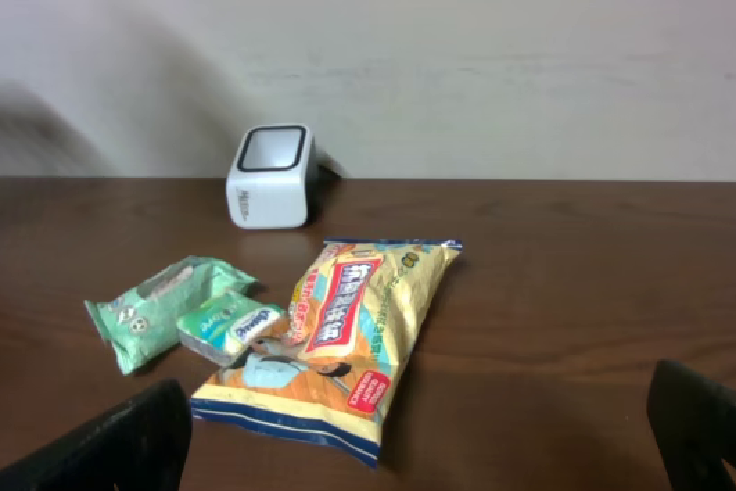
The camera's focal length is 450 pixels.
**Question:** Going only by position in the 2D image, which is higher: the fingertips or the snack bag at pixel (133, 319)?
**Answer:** The snack bag at pixel (133, 319).

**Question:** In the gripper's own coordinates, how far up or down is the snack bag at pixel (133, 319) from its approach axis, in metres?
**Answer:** 0.113 metres down.

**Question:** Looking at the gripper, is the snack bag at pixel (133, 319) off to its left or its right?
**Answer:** Left.

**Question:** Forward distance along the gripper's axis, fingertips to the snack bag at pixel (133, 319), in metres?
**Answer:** Approx. 0.203 metres.

